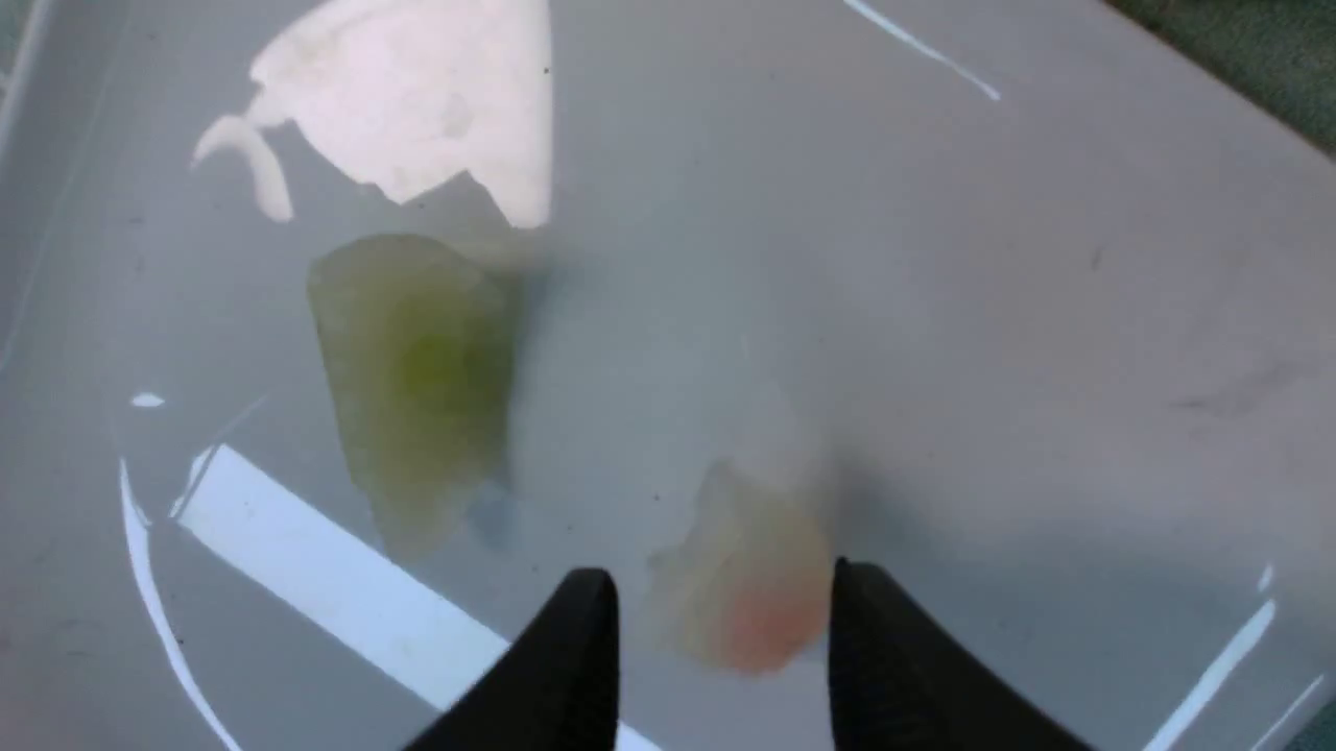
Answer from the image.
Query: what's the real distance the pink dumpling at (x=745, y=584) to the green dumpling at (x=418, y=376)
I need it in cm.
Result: 7
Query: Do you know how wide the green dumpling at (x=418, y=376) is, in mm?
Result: 37
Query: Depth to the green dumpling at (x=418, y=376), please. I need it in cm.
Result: 18
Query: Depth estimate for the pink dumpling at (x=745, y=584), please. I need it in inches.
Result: 7
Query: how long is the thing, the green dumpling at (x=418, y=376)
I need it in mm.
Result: 55
